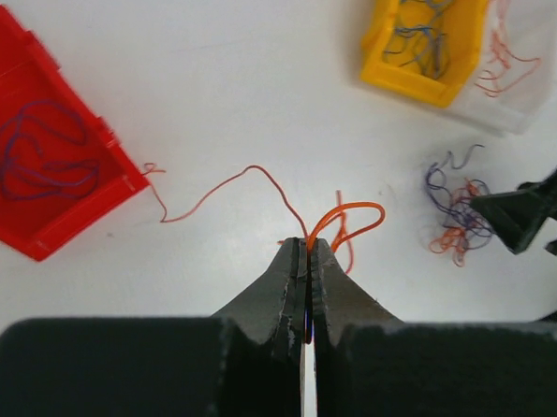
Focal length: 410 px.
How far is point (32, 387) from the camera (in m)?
0.03
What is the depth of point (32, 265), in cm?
38.4
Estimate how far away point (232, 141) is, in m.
0.45
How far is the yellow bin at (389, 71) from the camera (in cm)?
47.6
